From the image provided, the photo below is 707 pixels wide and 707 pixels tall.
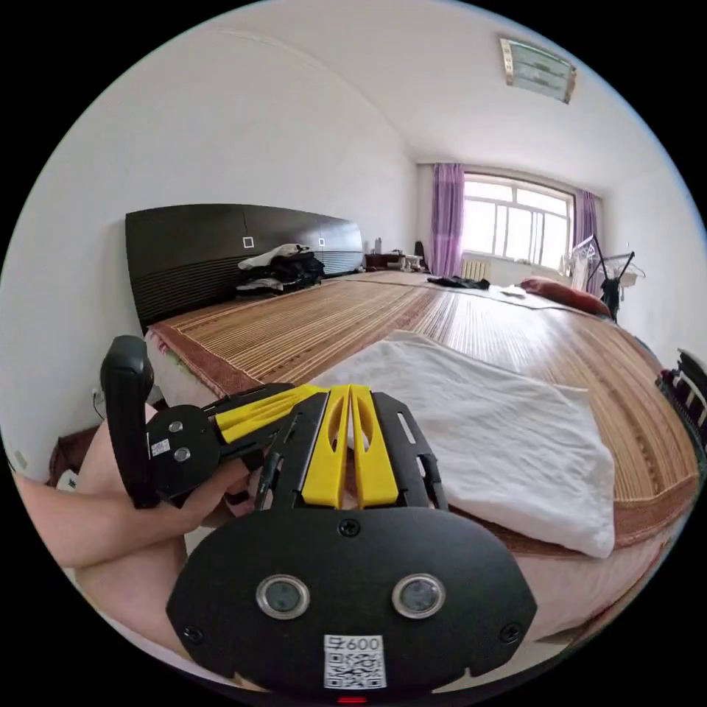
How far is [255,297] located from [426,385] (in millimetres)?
1110

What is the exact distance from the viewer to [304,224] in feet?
5.56

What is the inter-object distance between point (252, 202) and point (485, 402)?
1.94m

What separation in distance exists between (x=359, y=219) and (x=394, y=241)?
1298 millimetres

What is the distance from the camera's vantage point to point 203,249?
1.00 m

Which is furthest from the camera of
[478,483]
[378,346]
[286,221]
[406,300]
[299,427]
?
[286,221]

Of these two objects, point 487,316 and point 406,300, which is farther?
point 406,300

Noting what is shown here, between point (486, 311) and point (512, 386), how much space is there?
610 mm

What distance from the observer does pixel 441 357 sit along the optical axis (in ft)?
1.29

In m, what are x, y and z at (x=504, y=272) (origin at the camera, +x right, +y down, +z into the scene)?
(3.424, -2.042, 3.676)

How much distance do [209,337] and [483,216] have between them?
5.46m

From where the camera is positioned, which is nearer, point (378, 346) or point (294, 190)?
point (378, 346)

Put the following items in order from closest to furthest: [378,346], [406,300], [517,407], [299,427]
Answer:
[299,427]
[517,407]
[378,346]
[406,300]

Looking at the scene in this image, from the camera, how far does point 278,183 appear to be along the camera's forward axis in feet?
4.49

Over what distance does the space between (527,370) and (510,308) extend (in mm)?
736

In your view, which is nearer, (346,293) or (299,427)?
(299,427)

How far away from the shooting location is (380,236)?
3.05 meters

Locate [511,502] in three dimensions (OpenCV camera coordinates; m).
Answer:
(0.161, 0.141, 0.144)

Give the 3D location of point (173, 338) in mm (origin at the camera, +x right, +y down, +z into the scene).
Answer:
(-602, -84, 535)

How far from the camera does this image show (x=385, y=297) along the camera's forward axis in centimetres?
95.7

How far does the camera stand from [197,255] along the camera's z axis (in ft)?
3.20

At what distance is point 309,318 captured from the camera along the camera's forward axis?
0.67 meters

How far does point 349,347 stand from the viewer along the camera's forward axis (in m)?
0.47
